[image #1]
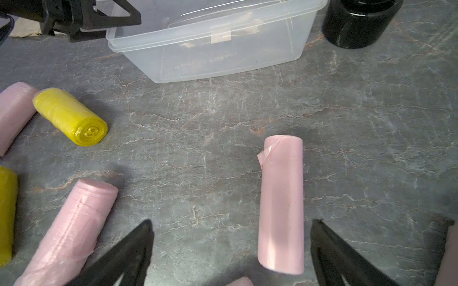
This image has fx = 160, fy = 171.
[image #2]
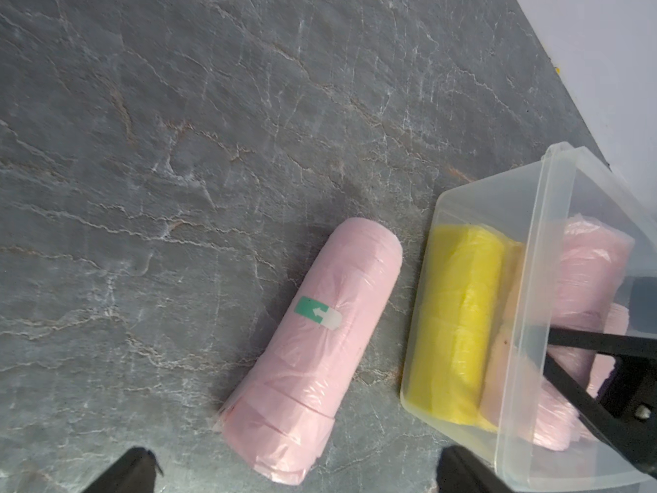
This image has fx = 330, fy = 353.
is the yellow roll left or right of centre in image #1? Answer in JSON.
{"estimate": "left"}

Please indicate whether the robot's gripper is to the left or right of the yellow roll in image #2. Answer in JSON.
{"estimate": "left"}

